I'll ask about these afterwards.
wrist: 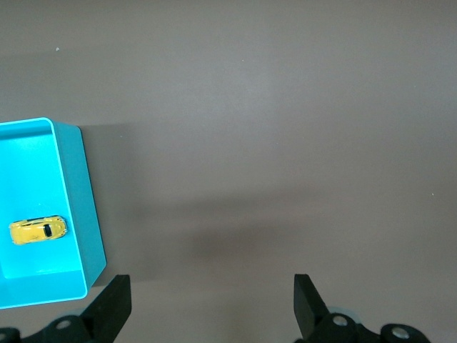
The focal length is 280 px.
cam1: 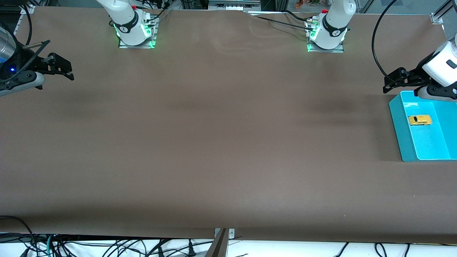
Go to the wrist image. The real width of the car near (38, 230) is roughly 4.6 cm.
